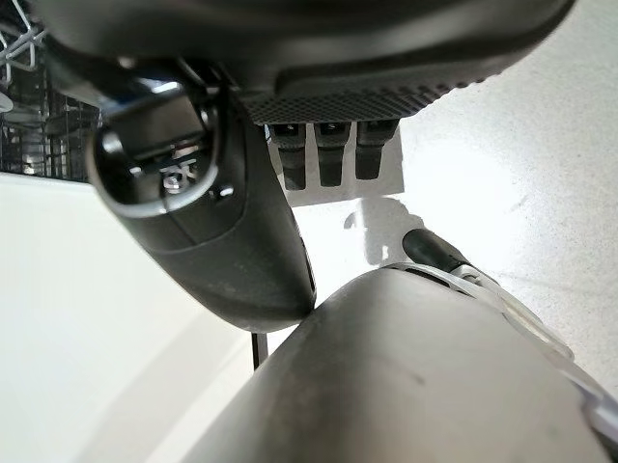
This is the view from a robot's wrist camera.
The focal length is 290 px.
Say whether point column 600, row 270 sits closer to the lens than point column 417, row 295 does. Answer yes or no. No.
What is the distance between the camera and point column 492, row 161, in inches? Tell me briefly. Along the camera's viewing axis, point column 492, row 161 is 21 in out.
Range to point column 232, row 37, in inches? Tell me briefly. Point column 232, row 37 is at a depth of 2 in.
